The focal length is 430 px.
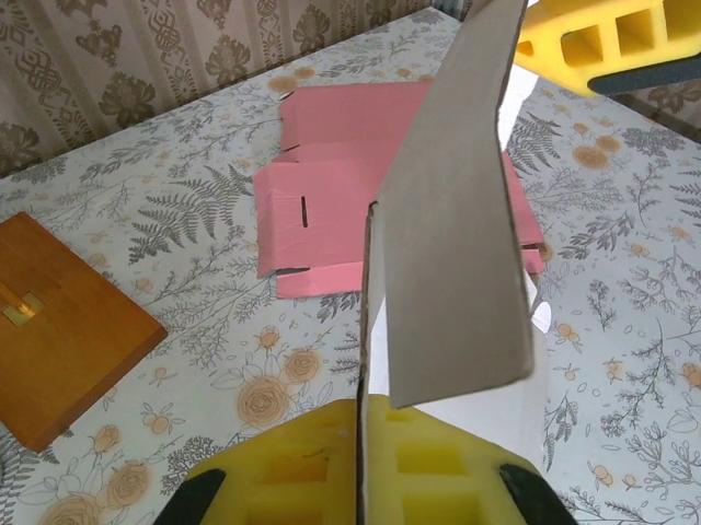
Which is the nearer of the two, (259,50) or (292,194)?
(292,194)

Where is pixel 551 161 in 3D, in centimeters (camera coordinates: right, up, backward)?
(23.7, 12.3, -51.0)

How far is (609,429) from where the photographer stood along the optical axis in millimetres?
329

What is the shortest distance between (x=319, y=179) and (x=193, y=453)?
27.4cm

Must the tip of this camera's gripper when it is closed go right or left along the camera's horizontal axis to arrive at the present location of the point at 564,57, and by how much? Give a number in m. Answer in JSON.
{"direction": "right", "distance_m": 0.060}

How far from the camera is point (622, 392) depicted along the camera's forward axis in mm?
346

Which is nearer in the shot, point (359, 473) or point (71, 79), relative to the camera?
point (359, 473)

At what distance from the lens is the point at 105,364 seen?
0.33 meters

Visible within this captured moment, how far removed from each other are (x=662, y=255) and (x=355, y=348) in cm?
33.0

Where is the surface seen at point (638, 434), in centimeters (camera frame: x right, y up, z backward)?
(22.0, -13.3, -32.7)

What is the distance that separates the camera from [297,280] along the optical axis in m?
0.39

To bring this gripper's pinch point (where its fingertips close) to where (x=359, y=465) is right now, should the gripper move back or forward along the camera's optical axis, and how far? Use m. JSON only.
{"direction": "back", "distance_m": 0.030}

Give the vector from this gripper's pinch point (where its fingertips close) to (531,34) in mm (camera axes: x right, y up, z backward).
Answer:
(49, 100, -28)

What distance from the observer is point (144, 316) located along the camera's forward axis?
355 millimetres

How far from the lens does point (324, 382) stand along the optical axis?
34.5 cm

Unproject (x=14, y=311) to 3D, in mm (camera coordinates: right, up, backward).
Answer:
(-286, -40, -355)

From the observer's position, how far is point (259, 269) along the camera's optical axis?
40.5cm

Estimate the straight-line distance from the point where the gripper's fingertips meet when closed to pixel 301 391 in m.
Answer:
0.26

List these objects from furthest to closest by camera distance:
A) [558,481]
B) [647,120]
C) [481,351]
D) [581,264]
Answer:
[647,120] > [581,264] > [558,481] > [481,351]

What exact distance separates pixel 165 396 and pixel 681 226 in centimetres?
53.5

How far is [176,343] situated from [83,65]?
34.1cm

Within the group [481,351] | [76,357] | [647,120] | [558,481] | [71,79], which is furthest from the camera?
[647,120]

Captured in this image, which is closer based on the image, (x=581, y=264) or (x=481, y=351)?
(x=481, y=351)

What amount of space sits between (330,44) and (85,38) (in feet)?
1.14

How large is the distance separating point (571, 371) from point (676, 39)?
0.31 metres

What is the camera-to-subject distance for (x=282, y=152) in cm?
50.5

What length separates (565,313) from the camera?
1.274ft
